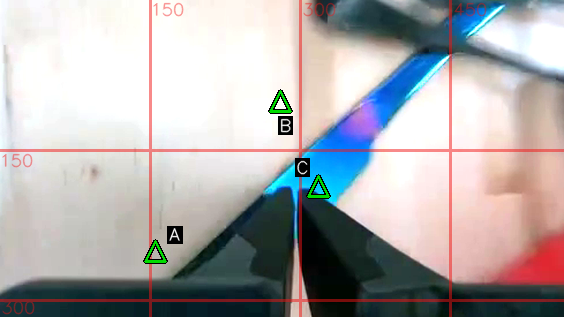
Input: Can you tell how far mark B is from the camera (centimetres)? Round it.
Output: About 13 centimeters from the camera.
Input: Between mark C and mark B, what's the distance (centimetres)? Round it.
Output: Just about 3 centimeters.
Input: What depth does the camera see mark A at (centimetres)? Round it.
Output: Mark A sits about 11 centimeters away.
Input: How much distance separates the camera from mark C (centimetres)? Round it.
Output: Its depth is about 13 centimeters.
